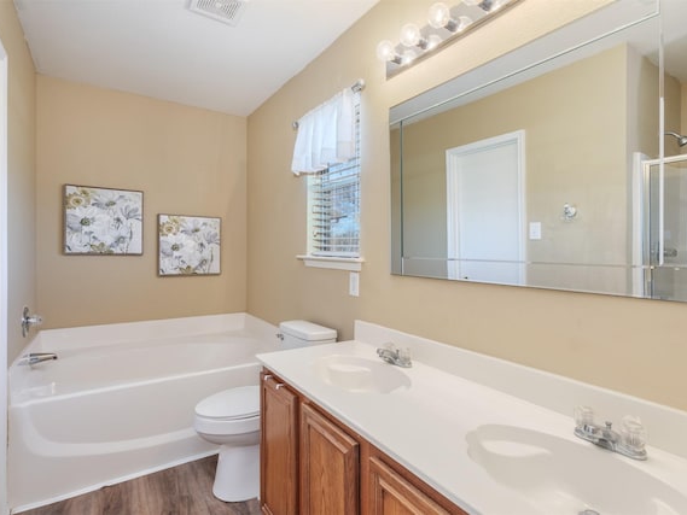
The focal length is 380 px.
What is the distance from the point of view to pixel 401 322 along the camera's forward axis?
1704 millimetres

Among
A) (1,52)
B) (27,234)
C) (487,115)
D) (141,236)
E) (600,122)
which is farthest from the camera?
(141,236)

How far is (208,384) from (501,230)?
196 centimetres

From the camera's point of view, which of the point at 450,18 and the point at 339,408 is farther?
the point at 450,18

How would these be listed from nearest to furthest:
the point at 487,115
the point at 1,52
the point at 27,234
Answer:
the point at 487,115 < the point at 1,52 < the point at 27,234

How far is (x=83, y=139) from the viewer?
9.11 feet

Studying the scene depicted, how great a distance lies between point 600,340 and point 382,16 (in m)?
1.66

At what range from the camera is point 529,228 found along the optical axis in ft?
4.01

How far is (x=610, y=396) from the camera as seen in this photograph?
998mm

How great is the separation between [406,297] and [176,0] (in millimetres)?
1812

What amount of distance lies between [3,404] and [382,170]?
2.05 metres

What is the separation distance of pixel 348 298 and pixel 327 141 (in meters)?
0.87

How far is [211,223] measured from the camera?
331 centimetres

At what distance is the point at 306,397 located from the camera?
4.27ft

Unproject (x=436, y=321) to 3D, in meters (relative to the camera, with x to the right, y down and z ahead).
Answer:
(0.38, 0.26, 1.53)

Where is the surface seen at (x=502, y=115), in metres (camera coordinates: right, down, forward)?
(0.55, -0.49, 1.31)

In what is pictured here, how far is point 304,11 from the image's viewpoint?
190cm

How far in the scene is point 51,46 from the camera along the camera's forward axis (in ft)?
7.42

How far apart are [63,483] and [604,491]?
2400 mm

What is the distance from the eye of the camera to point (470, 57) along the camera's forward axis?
1.42 m

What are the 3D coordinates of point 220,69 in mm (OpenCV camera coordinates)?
(-829, -1269, 2528)

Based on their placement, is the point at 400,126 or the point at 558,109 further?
the point at 400,126

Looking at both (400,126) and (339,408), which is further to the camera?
(400,126)
